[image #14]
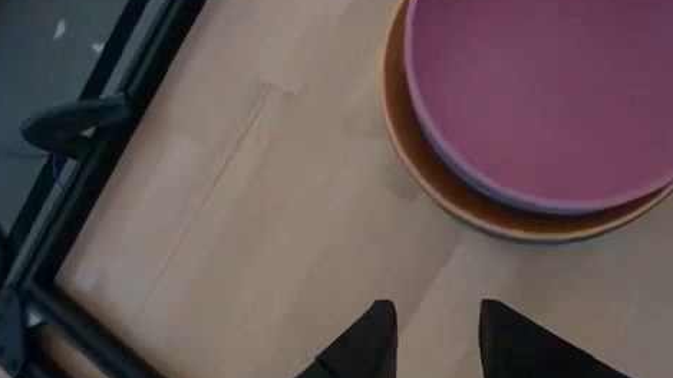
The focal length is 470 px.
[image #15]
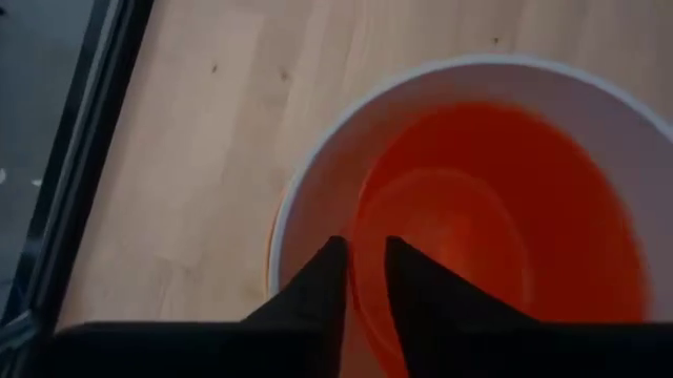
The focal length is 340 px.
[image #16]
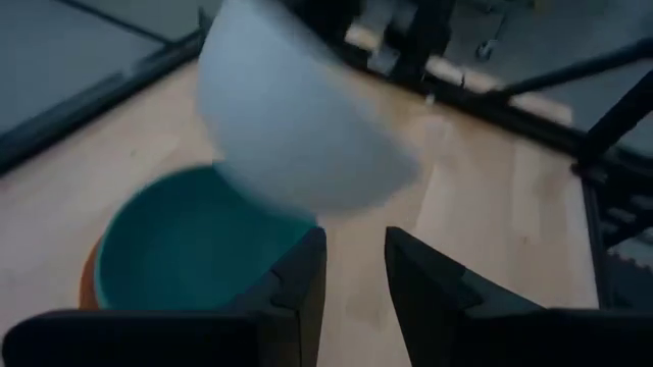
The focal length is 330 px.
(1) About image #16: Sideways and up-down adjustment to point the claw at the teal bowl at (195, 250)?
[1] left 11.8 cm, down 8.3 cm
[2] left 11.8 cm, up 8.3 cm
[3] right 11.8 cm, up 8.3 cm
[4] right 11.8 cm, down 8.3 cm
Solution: 1
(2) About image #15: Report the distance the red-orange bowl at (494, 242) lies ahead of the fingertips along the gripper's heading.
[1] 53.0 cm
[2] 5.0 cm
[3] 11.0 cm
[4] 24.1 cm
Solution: 2
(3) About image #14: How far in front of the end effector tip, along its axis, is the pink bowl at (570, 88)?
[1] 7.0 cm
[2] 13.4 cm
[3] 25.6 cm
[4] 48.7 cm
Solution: 2
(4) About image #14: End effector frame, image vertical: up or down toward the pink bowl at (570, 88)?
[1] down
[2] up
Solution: 2
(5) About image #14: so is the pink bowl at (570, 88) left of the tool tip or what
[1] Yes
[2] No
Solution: 2
